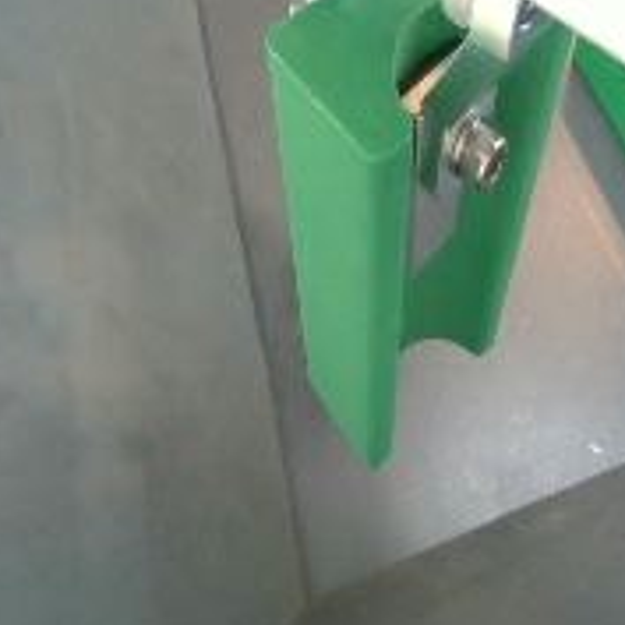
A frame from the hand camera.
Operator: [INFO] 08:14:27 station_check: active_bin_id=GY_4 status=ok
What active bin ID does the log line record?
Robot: The active bin ID is GY_4.
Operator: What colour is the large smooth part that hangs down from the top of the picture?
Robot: It is green.
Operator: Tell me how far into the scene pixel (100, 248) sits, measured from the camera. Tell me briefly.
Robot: Approximately 328 millimetres.
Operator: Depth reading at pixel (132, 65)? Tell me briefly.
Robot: 423 millimetres from the camera.
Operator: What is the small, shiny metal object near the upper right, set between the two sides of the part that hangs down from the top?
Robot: It is a metal bolt or similar fastener.
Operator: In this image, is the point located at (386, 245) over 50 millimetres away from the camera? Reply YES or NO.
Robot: YES
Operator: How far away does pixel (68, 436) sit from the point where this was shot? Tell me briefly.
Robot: About 268 millimetres from the camera.
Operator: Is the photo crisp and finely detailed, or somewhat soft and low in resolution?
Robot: The photo is somewhat soft and low in resolution.
